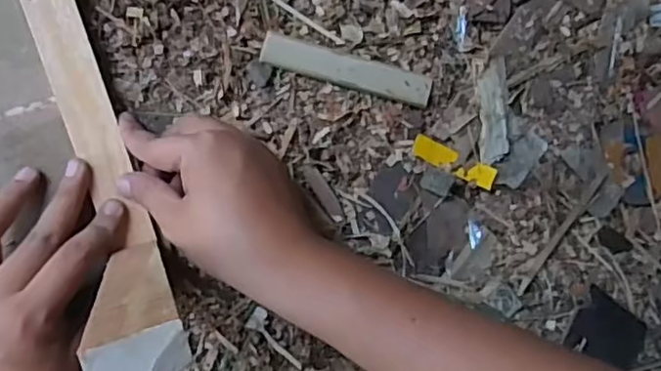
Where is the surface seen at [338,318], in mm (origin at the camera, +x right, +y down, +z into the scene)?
(4, 70, 327)

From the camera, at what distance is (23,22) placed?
16.13 inches

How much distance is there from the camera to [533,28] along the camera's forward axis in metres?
0.493

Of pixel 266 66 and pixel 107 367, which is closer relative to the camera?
pixel 107 367

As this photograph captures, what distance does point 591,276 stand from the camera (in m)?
0.484

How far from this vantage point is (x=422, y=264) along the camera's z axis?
46.5cm

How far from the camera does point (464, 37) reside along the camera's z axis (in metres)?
0.477

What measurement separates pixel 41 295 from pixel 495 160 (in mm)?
326

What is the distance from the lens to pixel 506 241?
483mm

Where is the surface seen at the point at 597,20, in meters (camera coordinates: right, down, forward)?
(0.213, -0.131, 0.498)

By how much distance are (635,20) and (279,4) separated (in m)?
0.285

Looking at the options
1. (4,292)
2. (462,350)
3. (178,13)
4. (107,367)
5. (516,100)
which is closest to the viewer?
(107,367)

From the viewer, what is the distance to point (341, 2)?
18.39 inches

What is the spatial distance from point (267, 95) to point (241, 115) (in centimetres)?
2.4

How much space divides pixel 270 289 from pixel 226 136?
9.3 cm

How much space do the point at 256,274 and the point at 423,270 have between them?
0.166 meters

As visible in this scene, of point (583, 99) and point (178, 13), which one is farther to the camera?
point (583, 99)

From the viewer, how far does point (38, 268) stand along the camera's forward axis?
371mm

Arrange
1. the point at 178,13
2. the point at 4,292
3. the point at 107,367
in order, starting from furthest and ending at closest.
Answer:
the point at 178,13
the point at 4,292
the point at 107,367

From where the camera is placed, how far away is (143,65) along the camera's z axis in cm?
43.3

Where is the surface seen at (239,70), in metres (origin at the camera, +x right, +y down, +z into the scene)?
(-0.065, -0.082, 0.446)

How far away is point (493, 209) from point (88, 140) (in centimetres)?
29.9
